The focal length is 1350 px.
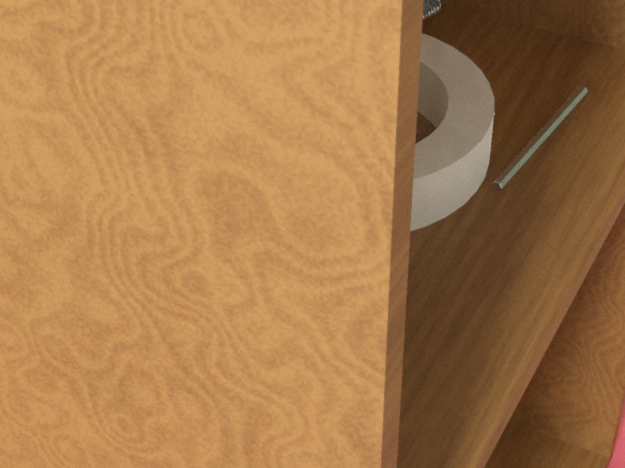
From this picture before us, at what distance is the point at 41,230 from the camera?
31.3cm

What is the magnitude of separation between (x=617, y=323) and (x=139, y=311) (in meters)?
0.413

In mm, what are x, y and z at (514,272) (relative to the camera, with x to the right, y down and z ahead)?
(71, 14, 476)

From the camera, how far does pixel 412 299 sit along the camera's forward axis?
0.466m

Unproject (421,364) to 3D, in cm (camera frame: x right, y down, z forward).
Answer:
(3.6, 4.3, 44.2)

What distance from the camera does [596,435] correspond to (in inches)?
28.87

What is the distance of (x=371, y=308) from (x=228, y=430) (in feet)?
0.220

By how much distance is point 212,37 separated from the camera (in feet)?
0.830

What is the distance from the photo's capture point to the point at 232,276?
0.291 metres

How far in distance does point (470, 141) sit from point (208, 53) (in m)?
0.251

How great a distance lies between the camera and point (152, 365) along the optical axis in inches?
12.78

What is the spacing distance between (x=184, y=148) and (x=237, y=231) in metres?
0.021

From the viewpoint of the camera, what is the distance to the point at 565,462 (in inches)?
28.97

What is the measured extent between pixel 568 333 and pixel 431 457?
0.302 m

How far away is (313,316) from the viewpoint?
287 mm

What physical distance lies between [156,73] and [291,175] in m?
0.033

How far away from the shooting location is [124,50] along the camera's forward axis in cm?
26.6

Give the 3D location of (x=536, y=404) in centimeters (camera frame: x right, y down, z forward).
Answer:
(12.2, 9.3, 74.0)
